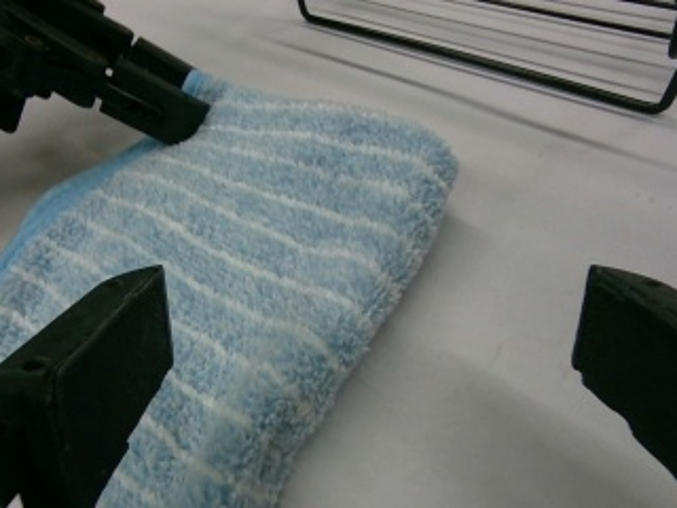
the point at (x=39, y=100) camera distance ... 28.0 cm
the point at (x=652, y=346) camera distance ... 7.5 cm
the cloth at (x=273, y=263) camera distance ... 15.0 cm
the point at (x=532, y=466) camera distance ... 12.0 cm
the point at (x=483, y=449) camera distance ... 12.4 cm
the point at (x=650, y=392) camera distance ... 7.7 cm
